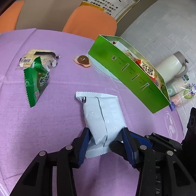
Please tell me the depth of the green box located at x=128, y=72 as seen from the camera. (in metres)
The green box located at x=128, y=72 sits about 0.228 metres away.

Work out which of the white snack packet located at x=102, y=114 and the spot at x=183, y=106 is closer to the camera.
The white snack packet located at x=102, y=114 is closest.

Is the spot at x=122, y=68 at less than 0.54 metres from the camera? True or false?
True

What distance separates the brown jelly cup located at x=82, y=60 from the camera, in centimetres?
The brown jelly cup located at x=82, y=60 sits about 20.4 centimetres away.

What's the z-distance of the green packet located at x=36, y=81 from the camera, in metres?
0.102 metres or so.

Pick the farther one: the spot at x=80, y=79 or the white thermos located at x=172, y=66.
Looks like the white thermos located at x=172, y=66.

